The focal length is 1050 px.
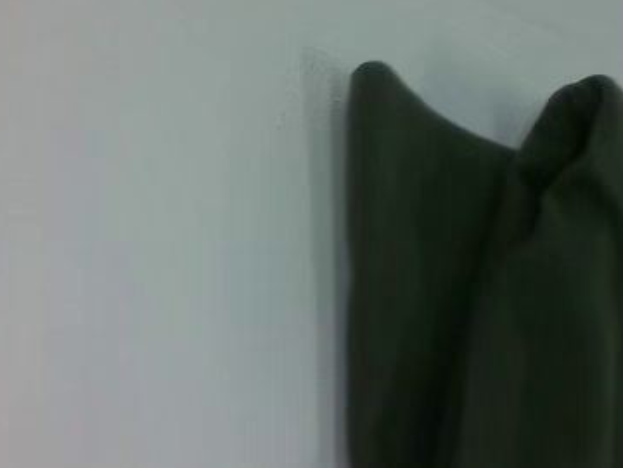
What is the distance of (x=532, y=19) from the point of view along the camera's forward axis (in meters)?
0.358

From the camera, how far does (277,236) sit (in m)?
0.254

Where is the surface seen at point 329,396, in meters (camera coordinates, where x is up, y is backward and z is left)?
(-0.037, -0.238, -0.004)

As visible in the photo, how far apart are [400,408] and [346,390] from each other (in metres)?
0.014

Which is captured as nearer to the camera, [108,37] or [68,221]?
[68,221]

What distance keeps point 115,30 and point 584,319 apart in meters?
0.139

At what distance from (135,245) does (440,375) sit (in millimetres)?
80

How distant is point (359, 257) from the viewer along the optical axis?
10.36 inches

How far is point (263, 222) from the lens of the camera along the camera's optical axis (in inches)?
10.02

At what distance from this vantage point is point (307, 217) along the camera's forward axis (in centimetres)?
26.2

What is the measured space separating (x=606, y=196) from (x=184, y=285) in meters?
0.118

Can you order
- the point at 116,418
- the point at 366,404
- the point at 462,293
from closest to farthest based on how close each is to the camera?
1. the point at 116,418
2. the point at 366,404
3. the point at 462,293

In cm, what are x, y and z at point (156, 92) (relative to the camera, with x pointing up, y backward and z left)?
(3.5, -25.9, 3.8)

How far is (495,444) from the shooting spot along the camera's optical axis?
9.66 inches

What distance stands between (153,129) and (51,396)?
7.4 cm

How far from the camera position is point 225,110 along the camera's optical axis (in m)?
0.267

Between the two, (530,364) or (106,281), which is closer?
(106,281)

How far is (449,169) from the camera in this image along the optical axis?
0.295 m

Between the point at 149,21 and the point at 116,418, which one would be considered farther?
the point at 149,21

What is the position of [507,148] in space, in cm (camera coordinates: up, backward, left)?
(2.6, -31.5, -5.9)

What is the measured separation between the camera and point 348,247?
10.41 inches

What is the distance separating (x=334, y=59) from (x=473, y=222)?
0.060 meters

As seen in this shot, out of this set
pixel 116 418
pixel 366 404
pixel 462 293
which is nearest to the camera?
pixel 116 418
